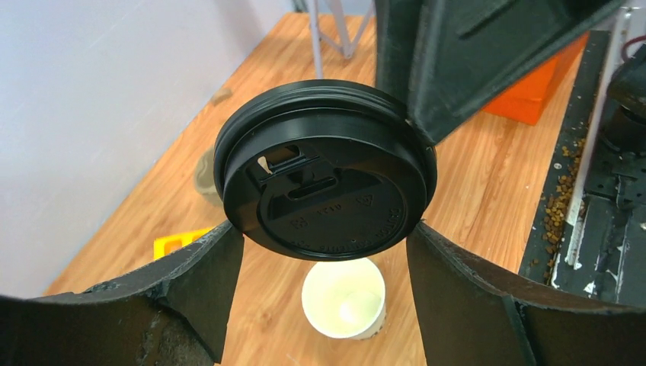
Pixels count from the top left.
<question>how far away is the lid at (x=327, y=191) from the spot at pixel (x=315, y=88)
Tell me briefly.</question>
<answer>roughly 3.5 cm</answer>
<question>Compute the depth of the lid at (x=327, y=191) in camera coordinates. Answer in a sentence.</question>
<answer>The lid at (x=327, y=191) sits about 11.6 cm away.</answer>
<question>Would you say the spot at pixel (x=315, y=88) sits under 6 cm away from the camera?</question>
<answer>No.</answer>
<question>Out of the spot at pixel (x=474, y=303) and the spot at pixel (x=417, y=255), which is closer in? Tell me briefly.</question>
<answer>The spot at pixel (x=474, y=303), I think.</answer>
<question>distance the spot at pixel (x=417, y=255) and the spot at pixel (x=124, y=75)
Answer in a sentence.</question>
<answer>The distance is about 68.4 cm.</answer>
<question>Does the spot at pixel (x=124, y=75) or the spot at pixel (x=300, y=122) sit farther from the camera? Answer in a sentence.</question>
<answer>It's the spot at pixel (x=124, y=75).</answer>
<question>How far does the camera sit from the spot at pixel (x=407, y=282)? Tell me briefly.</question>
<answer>About 43.7 cm.</answer>
